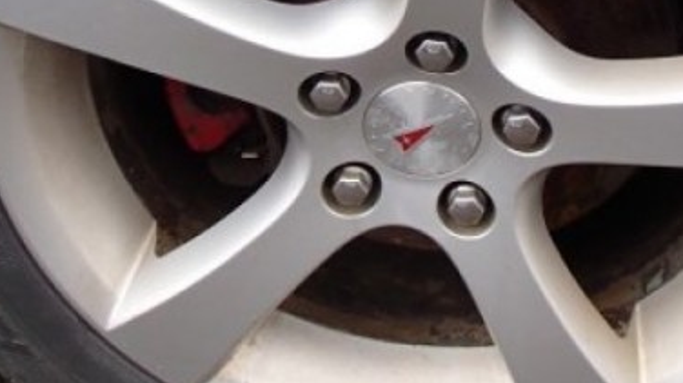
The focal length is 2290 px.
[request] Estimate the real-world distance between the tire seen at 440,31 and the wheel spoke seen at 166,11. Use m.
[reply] about 0.15 metres
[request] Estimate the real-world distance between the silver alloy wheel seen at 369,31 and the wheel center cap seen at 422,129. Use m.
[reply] about 0.06 metres
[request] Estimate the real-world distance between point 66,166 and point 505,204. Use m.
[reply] about 0.26 metres
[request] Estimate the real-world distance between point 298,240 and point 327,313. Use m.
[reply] about 0.13 metres
